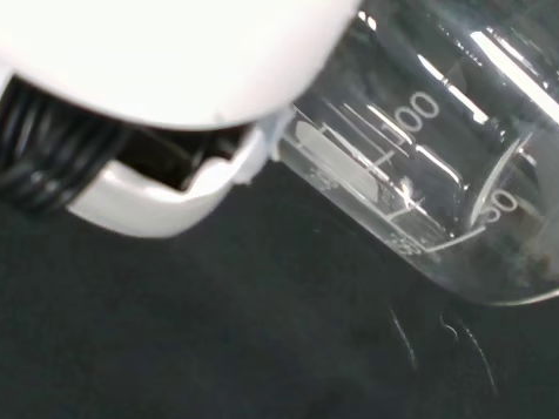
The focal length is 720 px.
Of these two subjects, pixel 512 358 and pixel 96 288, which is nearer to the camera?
pixel 96 288

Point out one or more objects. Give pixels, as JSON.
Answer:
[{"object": "held beaker", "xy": [479, 142]}]

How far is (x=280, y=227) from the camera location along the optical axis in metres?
0.279

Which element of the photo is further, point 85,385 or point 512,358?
point 512,358

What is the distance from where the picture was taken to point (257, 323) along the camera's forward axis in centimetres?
27.1

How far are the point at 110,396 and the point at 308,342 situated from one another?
0.077m

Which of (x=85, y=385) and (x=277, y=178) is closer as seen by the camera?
(x=85, y=385)

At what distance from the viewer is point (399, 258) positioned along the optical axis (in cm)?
29.6

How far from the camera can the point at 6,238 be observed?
243 mm

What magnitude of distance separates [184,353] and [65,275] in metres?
0.052

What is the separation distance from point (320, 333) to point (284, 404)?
0.030 meters

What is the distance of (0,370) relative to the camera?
9.34 inches

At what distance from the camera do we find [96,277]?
0.826 ft

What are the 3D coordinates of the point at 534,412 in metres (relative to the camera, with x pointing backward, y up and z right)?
(-0.312, -0.088, 0.110)

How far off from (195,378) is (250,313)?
3.2cm

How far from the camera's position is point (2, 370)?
0.237m

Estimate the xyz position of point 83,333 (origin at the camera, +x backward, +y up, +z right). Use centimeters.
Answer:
(-24.8, -4.4, -6.8)

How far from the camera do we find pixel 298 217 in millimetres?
282
